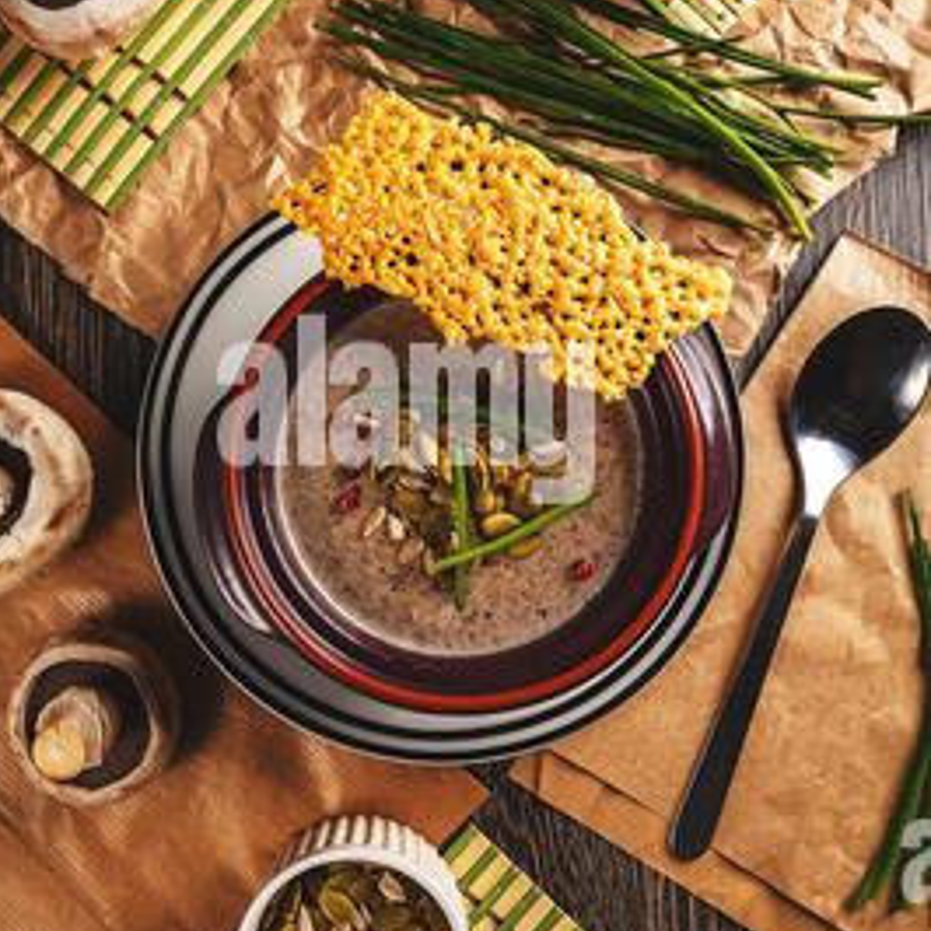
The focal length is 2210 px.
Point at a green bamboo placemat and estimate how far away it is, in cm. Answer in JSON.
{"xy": [127, 78], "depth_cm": 73.5}
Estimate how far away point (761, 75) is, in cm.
73.8
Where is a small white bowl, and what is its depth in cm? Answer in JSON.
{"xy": [379, 855], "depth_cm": 68.7}
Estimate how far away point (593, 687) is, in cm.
69.5
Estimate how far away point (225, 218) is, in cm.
72.9
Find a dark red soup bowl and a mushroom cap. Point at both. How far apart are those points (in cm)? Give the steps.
Dark red soup bowl: at (435, 673), depth ~ 68.6 cm
Mushroom cap: at (106, 1), depth ~ 70.6 cm
Difference across the image ~ 23.7 cm
Depth difference = 70.6 - 68.6 = 2.0 cm
Distance = sqrt(difference across the image**2 + depth difference**2) = sqrt(23.7**2 + 2.0**2) = 23.8 cm
